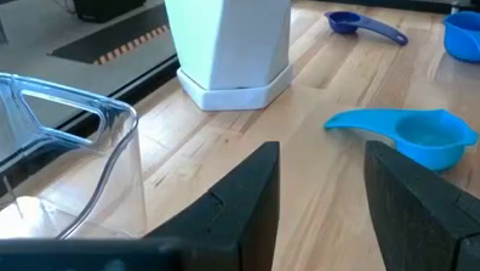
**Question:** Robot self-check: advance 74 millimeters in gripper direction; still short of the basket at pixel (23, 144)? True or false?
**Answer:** True

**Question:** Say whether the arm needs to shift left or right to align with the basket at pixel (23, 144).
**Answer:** Left

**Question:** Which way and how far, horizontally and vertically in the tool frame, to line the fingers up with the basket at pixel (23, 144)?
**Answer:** 207 millimeters left; 78 millimeters down

